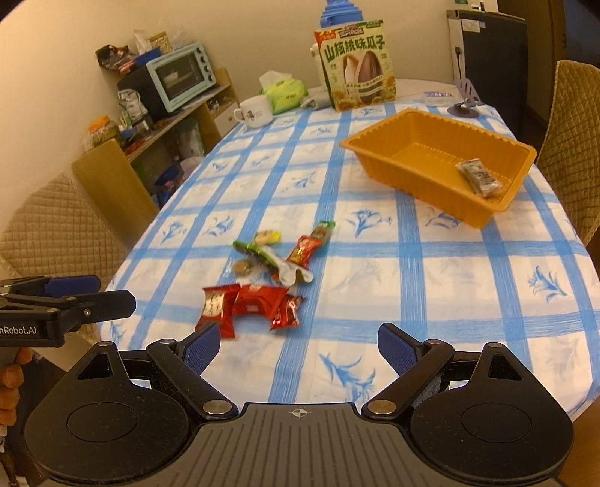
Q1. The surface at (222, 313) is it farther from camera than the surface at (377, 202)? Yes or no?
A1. No.

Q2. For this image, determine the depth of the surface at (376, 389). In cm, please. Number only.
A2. 23.4

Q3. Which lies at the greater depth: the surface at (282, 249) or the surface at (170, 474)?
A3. surface at (282, 249)

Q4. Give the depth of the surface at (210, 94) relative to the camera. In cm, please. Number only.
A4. 125.2

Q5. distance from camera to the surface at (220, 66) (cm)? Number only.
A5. 129.2

